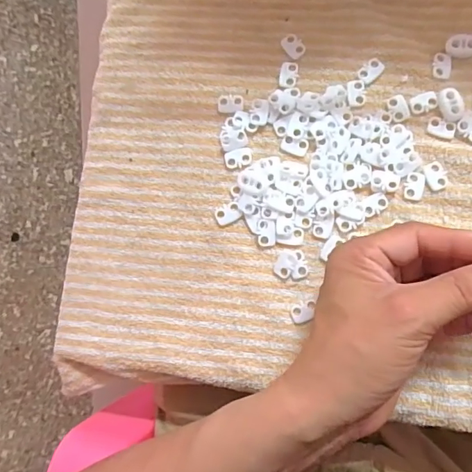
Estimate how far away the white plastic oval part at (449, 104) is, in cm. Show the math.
Edge pixels: (451, 87), (451, 122)
Physical size ≈ 2.3 cm
Size in the image = 122 − 87 = 35 px
Focal length ≈ 450 px
Distance = focal length × physical size / size in the image = 450 × 2.3 / 35 = 29.6 cm
